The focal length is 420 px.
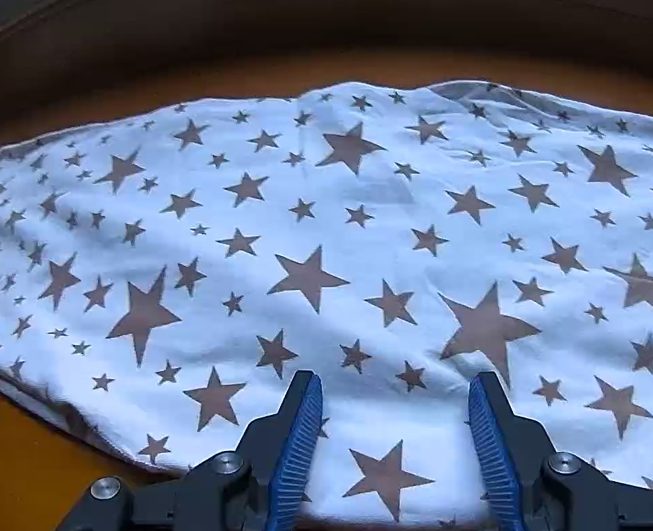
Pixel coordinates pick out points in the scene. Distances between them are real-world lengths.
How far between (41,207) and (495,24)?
0.343 m

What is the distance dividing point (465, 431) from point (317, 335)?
0.184ft

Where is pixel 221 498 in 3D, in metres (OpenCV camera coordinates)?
(-0.022, 0.045, 0.071)

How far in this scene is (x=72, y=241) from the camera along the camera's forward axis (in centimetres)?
18.6

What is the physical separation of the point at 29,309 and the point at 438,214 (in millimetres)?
194

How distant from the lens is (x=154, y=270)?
164 millimetres

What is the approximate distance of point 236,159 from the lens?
20.1 centimetres

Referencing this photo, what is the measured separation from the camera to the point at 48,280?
17.4 centimetres

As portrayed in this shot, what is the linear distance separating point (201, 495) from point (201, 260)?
10.4 centimetres

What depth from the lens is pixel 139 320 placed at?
0.153 metres

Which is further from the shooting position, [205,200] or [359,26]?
[359,26]

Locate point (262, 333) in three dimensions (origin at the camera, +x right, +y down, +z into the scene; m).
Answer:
(-0.022, 0.023, 0.141)

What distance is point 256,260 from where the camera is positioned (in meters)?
0.158

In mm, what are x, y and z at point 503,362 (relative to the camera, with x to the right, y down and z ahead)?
(55, 31, 122)

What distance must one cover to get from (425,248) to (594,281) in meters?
0.066

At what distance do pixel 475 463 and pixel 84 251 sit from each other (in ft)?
0.618

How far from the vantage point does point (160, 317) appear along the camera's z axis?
0.152 metres

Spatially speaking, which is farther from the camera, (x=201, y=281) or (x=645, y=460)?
(x=201, y=281)

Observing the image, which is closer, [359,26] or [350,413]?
[350,413]

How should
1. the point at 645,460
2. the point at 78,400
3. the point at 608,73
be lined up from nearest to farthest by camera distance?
the point at 645,460
the point at 78,400
the point at 608,73

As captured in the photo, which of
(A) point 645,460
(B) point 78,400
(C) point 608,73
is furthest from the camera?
(C) point 608,73

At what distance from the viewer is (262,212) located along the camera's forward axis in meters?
0.176

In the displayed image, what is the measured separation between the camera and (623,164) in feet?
0.551
